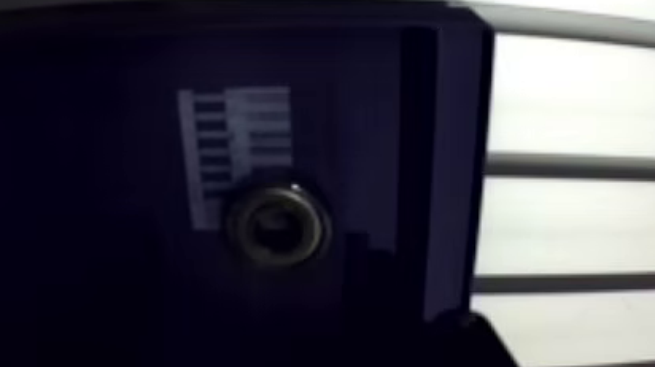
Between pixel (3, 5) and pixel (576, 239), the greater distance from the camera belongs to pixel (576, 239).
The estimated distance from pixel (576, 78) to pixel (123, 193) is 15.9 centimetres.
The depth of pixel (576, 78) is 18.8 centimetres.
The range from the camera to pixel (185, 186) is 20.2 centimetres.
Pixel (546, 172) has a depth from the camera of 20.6 centimetres.
